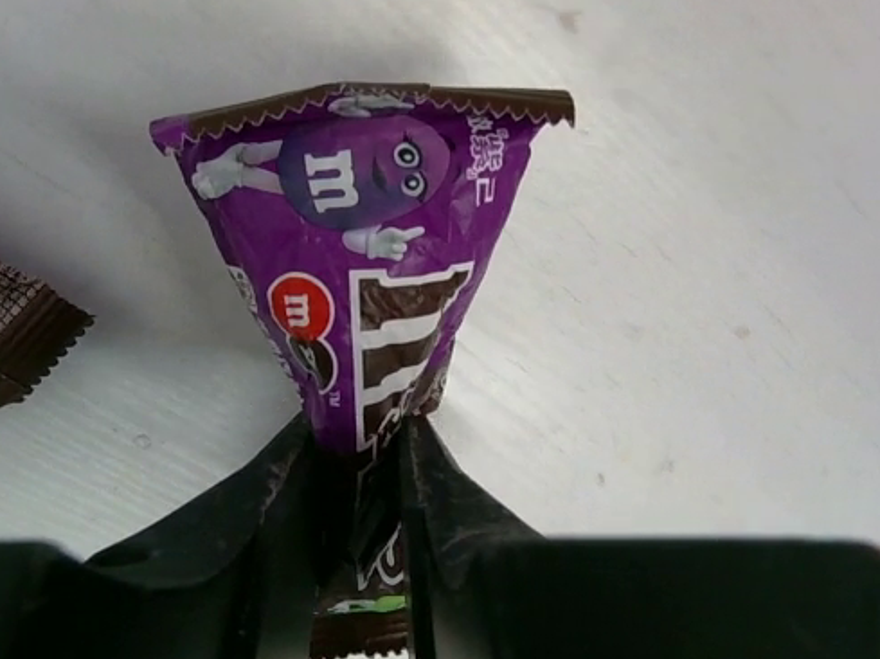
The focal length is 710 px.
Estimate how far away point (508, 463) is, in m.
0.192
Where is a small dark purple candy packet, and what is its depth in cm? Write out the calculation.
Position in the image: (355, 200)
Edges: (249, 302), (530, 148)
Apparent size = sqrt((530 - 249)^2 + (302 - 148)^2) = 320 px
Actual size ≈ 5.2 cm
Distance = focal length * actual size / apparent size = 710 * 5.2 / 320 = 11.5 cm
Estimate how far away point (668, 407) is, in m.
0.192
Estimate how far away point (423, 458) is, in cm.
11.4
